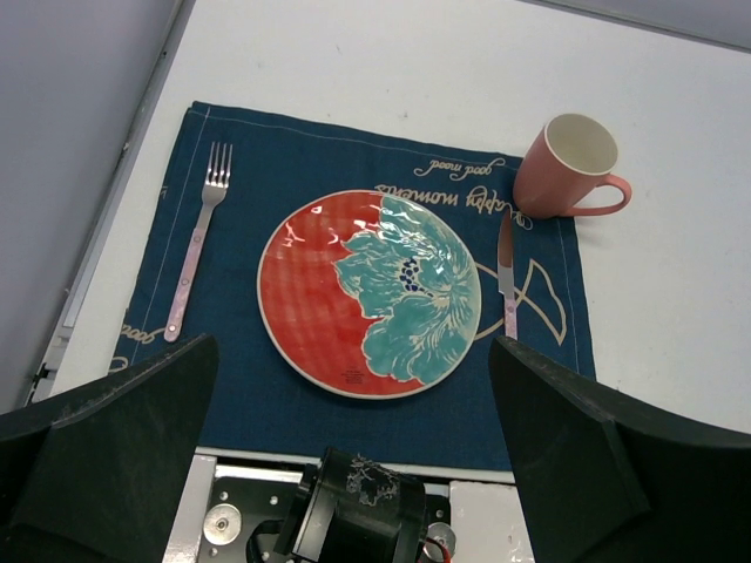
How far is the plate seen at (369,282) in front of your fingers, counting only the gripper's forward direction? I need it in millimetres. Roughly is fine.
around 213mm
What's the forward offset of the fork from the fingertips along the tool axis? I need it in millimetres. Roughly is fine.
around 341mm
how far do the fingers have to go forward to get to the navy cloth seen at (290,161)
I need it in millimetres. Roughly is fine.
around 350mm
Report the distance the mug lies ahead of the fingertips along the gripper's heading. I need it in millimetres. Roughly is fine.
around 290mm
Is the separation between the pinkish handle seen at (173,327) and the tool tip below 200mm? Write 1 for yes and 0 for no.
0
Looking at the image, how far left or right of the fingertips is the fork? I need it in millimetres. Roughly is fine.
left 159mm
